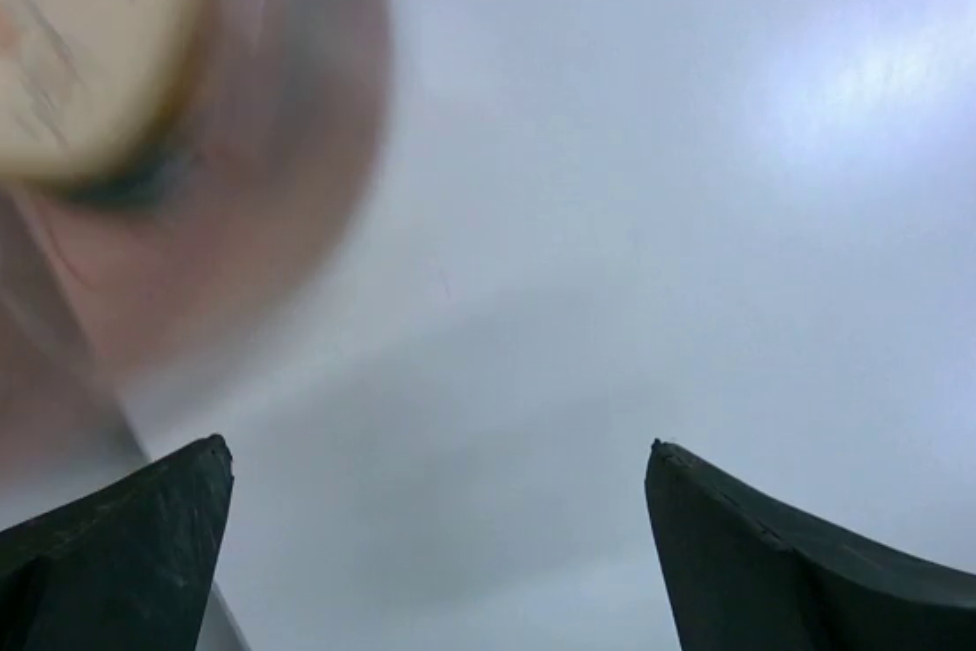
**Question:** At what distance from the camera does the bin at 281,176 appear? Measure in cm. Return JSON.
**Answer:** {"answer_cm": 33.8}

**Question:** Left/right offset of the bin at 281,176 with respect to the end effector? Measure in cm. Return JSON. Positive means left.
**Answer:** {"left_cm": 8.5}

